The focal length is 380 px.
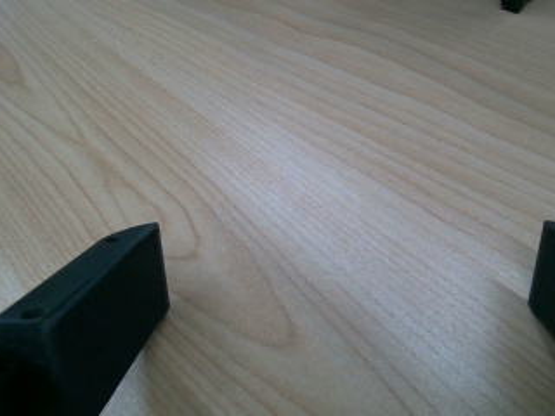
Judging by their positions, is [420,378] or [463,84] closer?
[420,378]

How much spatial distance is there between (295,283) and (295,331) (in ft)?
0.05

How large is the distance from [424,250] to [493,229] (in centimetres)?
2.7

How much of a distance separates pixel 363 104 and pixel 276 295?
0.10 meters

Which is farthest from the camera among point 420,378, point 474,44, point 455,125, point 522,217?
point 474,44

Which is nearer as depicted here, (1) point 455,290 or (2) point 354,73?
(1) point 455,290

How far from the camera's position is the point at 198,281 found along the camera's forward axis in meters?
0.12

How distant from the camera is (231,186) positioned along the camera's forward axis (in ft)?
0.47

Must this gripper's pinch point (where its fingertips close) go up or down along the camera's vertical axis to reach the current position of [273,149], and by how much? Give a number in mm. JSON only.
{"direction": "up", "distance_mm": 30}

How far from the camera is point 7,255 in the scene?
0.433 feet

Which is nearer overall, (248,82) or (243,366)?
(243,366)

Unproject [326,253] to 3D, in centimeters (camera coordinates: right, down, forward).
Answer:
(1.6, 1.5, 12.3)

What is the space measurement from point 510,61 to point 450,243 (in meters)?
0.12

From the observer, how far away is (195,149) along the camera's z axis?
0.16 metres

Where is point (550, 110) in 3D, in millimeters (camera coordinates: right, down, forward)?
(122, -44, 157)

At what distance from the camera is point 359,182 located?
13.9cm

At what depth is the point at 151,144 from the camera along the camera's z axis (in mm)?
160

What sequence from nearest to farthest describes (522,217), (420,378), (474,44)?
(420,378)
(522,217)
(474,44)

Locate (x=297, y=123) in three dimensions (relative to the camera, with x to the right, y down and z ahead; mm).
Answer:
(9, -36, 162)

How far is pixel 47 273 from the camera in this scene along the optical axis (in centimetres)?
12.7

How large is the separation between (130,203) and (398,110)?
0.382 ft

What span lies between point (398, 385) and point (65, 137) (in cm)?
15.9

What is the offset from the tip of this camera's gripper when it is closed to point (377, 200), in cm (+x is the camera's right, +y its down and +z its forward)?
(1.7, -0.9, 2.3)

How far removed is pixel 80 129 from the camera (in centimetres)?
16.9

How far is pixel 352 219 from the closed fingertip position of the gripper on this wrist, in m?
0.02

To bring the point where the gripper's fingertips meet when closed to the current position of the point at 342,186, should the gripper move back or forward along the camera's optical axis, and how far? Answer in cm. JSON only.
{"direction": "forward", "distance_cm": 2.8}

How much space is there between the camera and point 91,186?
0.15 m
